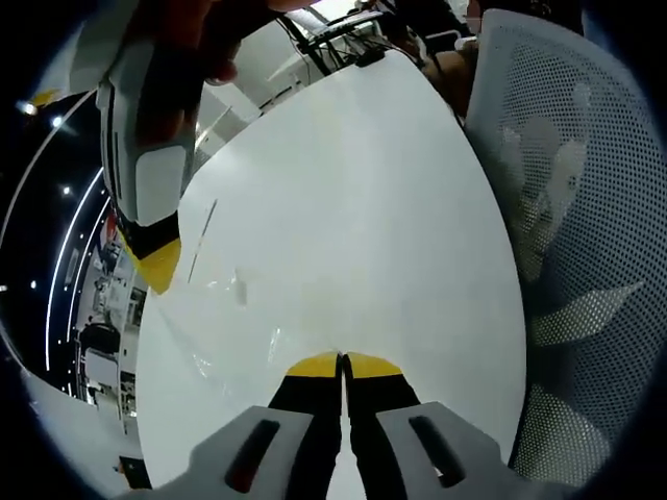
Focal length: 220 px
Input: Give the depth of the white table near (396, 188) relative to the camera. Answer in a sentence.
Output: The range from the camera to the white table near (396, 188) is 23.5 cm.
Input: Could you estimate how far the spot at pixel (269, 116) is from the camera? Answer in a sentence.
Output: The camera is separated from the spot at pixel (269, 116) by 67.6 cm.
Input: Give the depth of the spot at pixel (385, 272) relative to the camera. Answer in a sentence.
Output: Relative to the camera, the spot at pixel (385, 272) sits at a depth of 20.1 cm.
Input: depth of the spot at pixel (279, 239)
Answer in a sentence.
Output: The spot at pixel (279, 239) has a depth from the camera of 30.4 cm.
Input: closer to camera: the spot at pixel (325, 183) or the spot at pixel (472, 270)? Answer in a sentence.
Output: From the camera's viewpoint, the closer of the spot at pixel (325, 183) and the spot at pixel (472, 270) is the spot at pixel (472, 270).
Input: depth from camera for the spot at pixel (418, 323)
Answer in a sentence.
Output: The distance between the lens and the spot at pixel (418, 323) is 16.5 cm.
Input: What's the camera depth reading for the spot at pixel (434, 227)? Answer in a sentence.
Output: From the viewpoint of this photo, the spot at pixel (434, 227) is 19.3 cm away.
